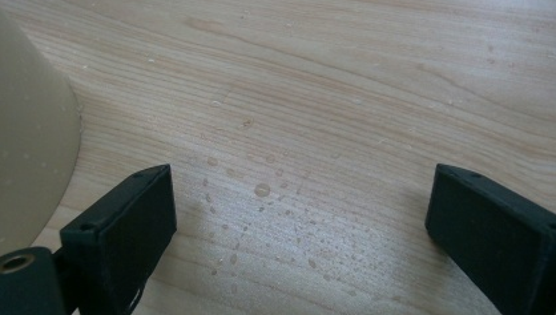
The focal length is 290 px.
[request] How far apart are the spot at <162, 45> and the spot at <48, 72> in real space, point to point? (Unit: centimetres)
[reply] 5.0
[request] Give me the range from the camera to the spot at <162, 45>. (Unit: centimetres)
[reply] 14.3
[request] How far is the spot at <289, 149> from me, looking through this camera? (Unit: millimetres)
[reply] 115
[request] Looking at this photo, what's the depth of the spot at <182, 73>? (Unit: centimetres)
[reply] 13.5
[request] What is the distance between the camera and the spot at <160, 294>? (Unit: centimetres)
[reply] 9.3
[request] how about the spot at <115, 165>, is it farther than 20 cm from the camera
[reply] no
